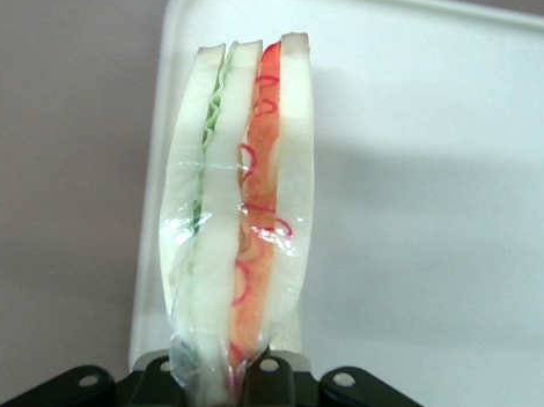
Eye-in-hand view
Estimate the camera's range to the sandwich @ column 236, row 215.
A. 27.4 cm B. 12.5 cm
B. 12.5 cm
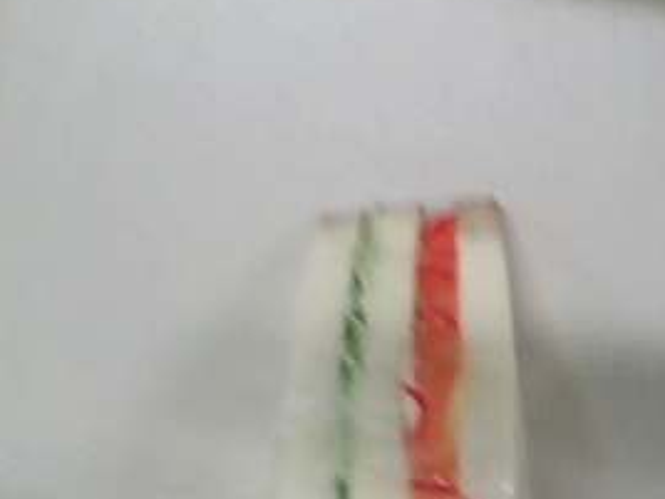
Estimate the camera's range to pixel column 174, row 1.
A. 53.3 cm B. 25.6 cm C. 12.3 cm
B. 25.6 cm
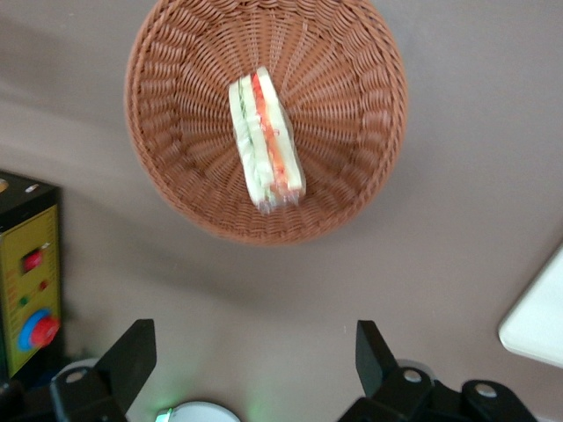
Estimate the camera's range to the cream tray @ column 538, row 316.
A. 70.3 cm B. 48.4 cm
B. 48.4 cm
